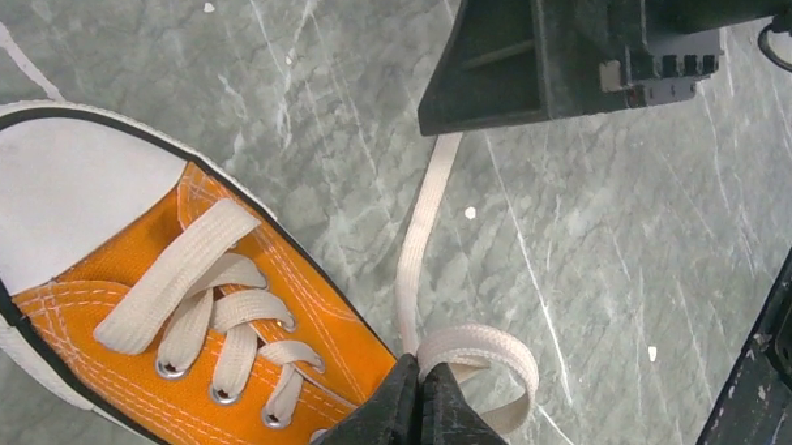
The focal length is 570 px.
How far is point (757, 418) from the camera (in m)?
0.424
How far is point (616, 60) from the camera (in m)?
0.173
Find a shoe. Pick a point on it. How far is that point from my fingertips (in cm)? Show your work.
Where the fingertips would meet: pixel (425, 368), depth ≈ 14.9 cm
Shoe: pixel (125, 269), depth ≈ 15.9 cm
Forward = object depth - fingertip depth = 15.9 - 14.9 = 1.0 cm
Right of the fingertips ≈ -8.6 cm
Down from the fingertips ≈ -2.7 cm
Total distance = sqrt(forward^2 + right^2 + down^2) = sqrt(1.0^2 + (-8.6)^2 + (-2.7)^2) = 9.1 cm
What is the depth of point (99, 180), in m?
0.160
